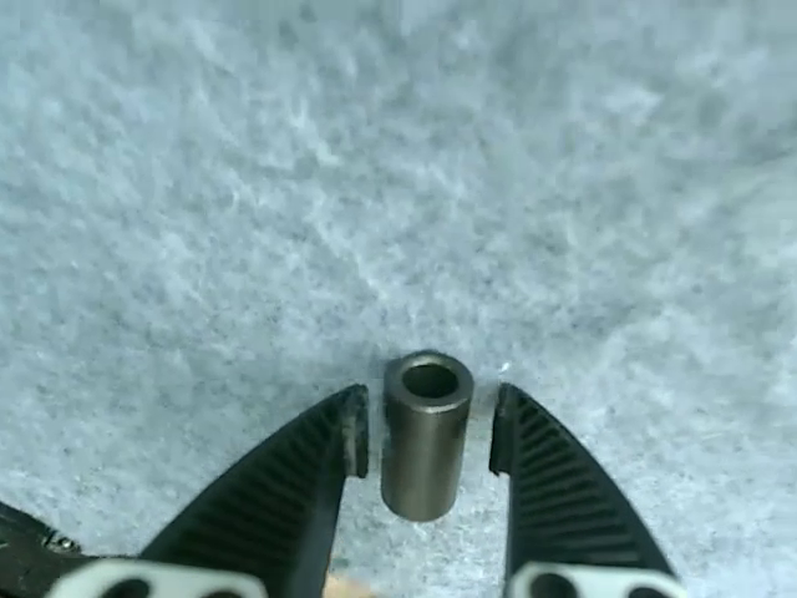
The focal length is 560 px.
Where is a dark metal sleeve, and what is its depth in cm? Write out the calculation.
Position in the image: (426, 462)
Endpoints: (385, 434), (464, 437)
Size in pixels = √((464 − 385)² + (437 − 434)²) = 79 px
Physical size ≈ 1.6 cm
Depth = focal length × physical size ÷ size in pixels = 560 × 1.6 ÷ 79 = 11.3 cm
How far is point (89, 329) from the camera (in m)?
0.12
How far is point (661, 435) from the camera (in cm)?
12.2
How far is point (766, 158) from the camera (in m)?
0.09
